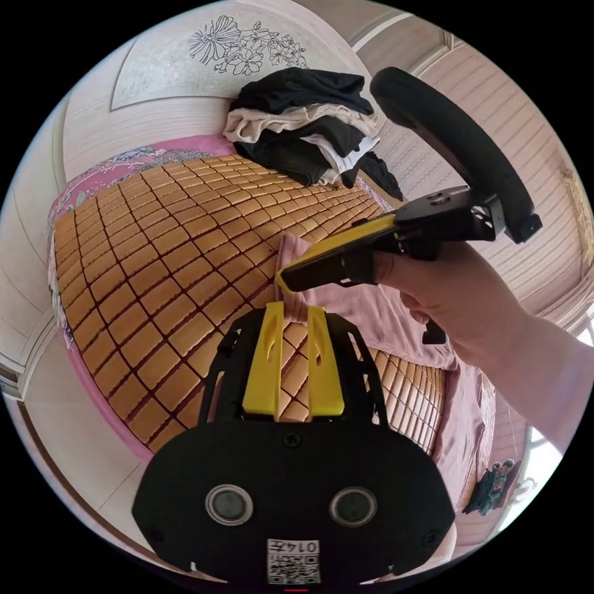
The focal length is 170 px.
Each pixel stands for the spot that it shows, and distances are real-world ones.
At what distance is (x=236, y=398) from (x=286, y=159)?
1.644ft

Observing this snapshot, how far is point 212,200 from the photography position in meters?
0.24

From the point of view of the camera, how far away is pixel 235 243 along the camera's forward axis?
23.6 centimetres

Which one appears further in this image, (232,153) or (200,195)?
(232,153)

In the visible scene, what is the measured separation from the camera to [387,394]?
0.854ft

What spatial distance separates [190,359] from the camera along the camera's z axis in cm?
15.4

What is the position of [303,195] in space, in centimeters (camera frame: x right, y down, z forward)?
(1.0, -26.9, 38.3)

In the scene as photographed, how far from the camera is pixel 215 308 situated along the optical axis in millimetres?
188

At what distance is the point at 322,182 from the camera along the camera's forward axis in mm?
441

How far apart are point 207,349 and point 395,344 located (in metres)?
0.32

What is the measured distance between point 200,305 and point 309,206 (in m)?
0.33

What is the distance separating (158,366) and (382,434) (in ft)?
0.63

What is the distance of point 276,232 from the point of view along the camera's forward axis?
0.932 feet

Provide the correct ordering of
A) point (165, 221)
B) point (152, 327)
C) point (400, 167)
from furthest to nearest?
point (400, 167), point (165, 221), point (152, 327)

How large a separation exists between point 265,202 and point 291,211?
59 mm

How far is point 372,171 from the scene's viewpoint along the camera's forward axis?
933 mm

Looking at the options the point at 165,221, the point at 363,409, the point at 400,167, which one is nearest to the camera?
the point at 363,409

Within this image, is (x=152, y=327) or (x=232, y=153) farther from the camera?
(x=232, y=153)

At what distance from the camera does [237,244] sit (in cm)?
23.7

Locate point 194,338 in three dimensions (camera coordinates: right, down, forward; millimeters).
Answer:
(-112, 37, 164)

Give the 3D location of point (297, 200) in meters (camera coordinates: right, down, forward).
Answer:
(-0.004, -0.236, 0.360)

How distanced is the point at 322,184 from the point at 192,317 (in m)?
0.50

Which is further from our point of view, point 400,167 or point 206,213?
point 400,167
